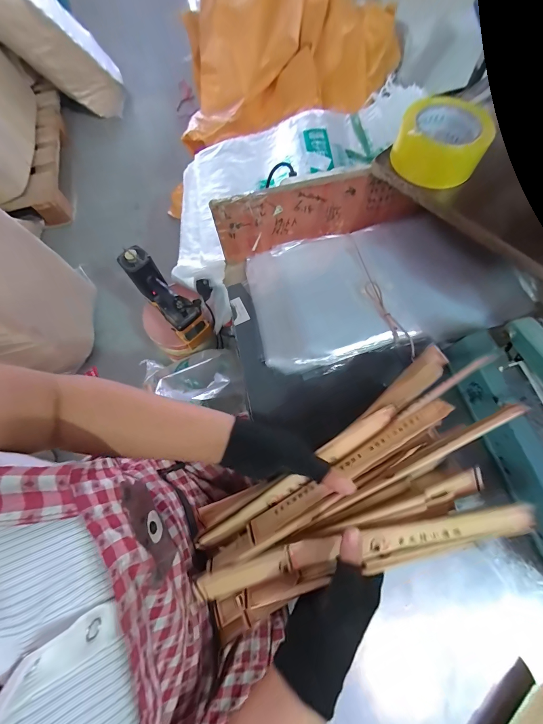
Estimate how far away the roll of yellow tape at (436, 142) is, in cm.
41.5
